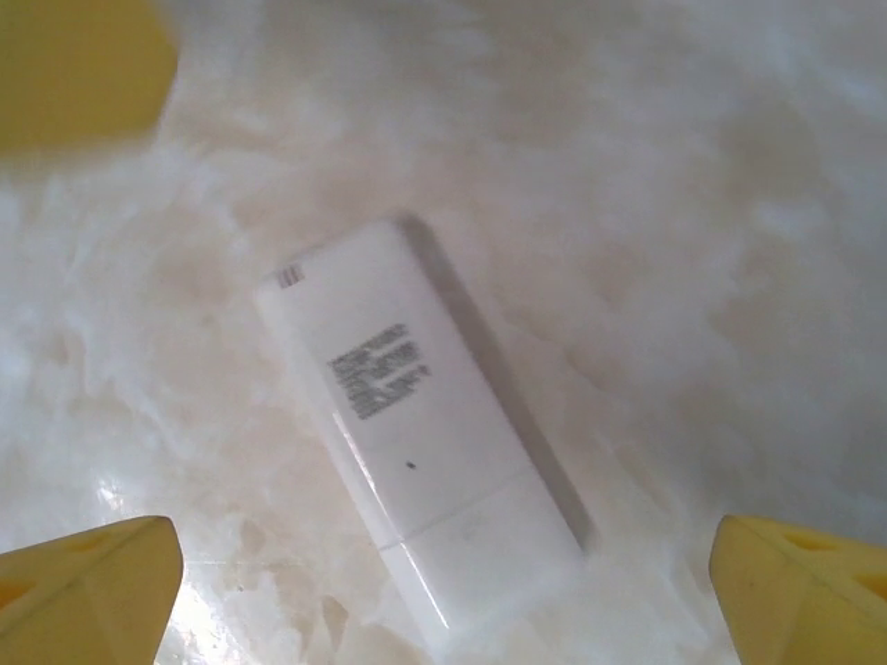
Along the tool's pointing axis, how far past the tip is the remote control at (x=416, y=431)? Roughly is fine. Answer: 7 cm
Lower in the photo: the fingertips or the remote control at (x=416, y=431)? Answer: the fingertips
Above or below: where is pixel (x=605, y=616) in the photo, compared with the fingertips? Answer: below
